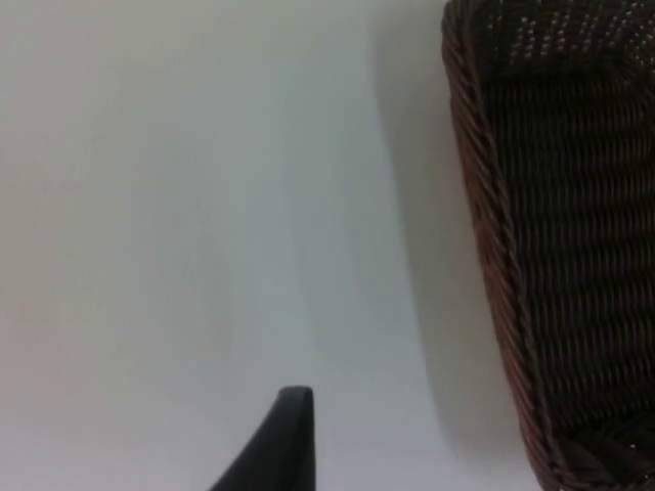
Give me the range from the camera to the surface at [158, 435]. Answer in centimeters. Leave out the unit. 33.3
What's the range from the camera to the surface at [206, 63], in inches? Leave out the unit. 15.4
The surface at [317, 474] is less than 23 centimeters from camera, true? no
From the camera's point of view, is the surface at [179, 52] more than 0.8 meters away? no
